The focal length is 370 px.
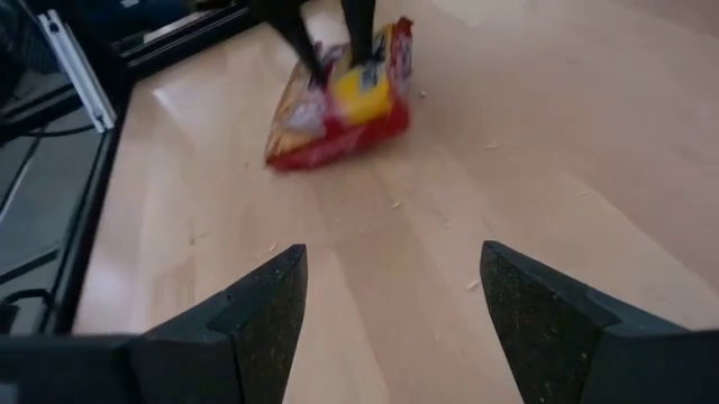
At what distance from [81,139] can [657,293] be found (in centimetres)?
54.4

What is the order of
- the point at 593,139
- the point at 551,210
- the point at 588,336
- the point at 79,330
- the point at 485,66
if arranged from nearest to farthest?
the point at 588,336
the point at 551,210
the point at 593,139
the point at 79,330
the point at 485,66

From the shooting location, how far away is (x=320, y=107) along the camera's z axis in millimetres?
264

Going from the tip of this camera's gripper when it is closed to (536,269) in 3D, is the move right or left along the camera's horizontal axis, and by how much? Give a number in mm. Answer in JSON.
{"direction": "right", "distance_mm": 31}

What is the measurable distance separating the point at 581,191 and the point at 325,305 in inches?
5.96

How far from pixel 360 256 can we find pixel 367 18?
180 millimetres

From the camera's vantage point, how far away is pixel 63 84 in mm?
504

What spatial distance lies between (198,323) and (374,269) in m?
0.15

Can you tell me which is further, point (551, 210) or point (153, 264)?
point (153, 264)

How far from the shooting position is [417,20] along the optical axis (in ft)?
1.23

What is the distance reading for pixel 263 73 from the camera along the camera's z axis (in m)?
0.40

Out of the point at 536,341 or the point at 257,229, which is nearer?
the point at 536,341

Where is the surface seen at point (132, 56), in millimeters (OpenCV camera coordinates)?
(-315, -201, 501)

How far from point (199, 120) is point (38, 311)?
0.21m

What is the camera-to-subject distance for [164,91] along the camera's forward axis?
45.4 cm

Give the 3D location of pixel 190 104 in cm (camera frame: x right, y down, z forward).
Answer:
(-18.9, -10.8, 40.6)

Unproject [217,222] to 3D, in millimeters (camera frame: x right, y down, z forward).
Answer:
(-104, 16, 267)

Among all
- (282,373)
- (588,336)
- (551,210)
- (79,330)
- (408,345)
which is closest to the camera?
(588,336)

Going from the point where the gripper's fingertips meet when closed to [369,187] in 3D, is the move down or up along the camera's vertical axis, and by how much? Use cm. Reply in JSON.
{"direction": "up", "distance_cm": 2.8}

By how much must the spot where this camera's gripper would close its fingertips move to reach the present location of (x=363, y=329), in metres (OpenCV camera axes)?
(-0.008, 0.046, 0.073)

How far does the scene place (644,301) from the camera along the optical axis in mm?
154

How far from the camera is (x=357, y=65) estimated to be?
0.885ft

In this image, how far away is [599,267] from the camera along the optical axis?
168 mm

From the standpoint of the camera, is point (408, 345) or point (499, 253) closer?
point (499, 253)

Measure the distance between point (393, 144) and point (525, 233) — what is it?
0.372 feet

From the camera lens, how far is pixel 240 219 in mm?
261

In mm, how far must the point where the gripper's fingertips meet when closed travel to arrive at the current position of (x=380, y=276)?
92
